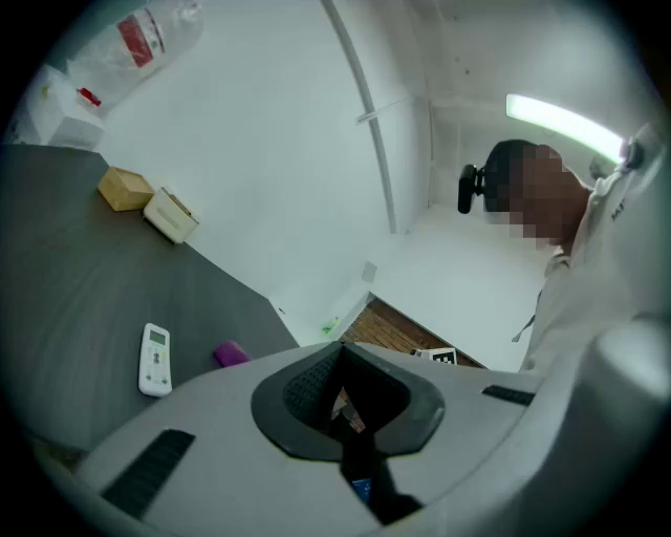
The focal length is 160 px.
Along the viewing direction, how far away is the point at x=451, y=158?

1.48 m.

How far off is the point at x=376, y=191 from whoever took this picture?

1.31 m.

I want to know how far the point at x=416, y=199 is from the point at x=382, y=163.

0.86 m.

